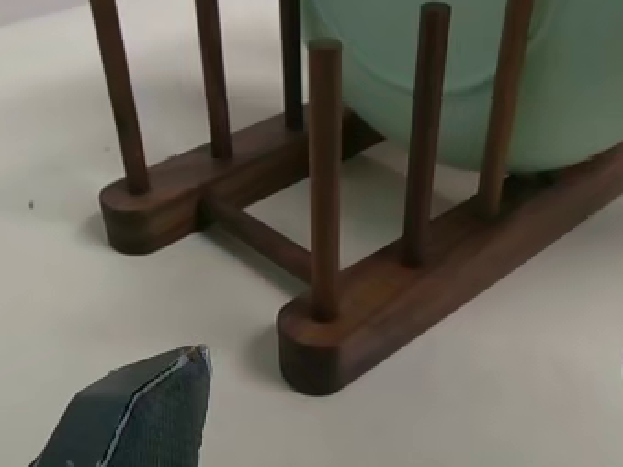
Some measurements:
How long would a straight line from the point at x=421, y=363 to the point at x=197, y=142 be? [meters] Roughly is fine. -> 0.16 m
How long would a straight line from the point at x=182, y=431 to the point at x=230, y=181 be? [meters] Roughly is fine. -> 0.19 m
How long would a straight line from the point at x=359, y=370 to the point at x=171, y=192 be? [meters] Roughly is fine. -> 0.10 m
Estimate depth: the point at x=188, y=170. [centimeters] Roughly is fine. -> 27 cm
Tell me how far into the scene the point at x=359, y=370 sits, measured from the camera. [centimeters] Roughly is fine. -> 20 cm
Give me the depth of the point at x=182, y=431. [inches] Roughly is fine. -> 4 in
